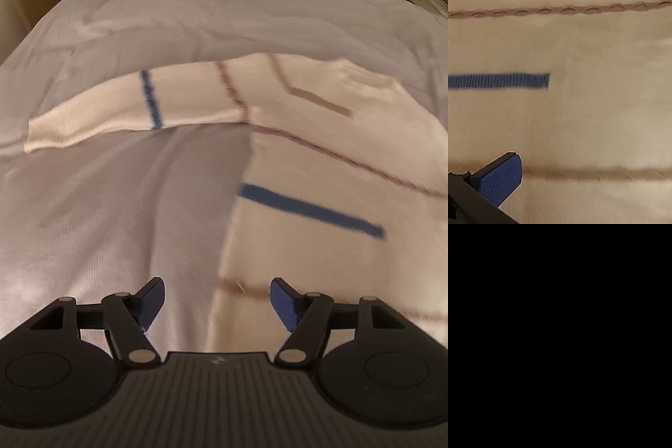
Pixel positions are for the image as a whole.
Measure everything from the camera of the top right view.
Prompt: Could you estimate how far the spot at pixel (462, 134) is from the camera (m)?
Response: 0.352 m.

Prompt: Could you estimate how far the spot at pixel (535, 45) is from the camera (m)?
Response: 0.377 m.

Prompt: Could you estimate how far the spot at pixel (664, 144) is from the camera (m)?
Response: 0.310 m.

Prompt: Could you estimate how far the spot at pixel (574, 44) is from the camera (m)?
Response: 0.367 m.

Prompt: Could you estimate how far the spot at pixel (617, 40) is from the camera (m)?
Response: 0.358 m.

